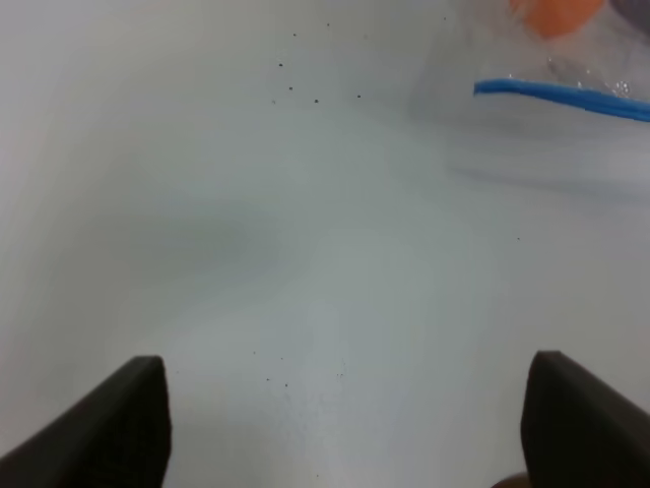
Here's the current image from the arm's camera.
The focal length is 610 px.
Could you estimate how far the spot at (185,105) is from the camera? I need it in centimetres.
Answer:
42.6 cm
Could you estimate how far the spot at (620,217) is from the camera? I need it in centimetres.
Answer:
40.8 cm
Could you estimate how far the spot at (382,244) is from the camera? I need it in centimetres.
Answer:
39.0 cm
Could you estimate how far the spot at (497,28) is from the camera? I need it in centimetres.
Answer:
46.8 cm
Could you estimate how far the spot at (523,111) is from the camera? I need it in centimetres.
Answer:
44.2 cm
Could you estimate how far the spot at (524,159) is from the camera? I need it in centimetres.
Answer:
42.7 cm
